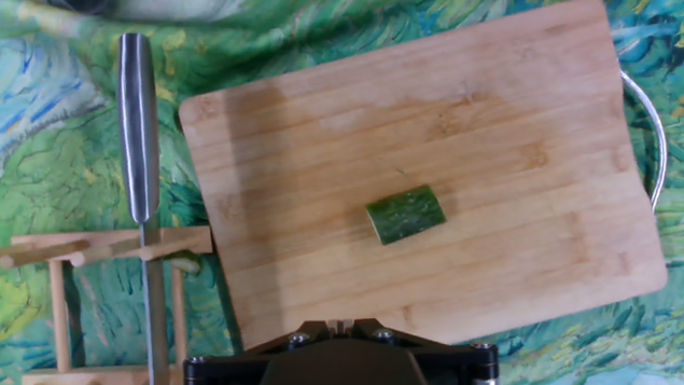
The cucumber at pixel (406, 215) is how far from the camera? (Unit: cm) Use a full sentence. The estimated depth of the cucumber at pixel (406, 215) from the camera is 36.1 cm.
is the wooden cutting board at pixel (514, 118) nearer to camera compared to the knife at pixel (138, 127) no
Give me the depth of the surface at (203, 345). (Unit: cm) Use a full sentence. Along the camera's viewing axis, the surface at (203, 345) is 39.8 cm out.
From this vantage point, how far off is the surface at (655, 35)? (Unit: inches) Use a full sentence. Along the camera's viewing axis, the surface at (655, 35) is 15.4 in out.
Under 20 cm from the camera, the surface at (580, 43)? no
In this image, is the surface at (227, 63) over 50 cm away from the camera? no
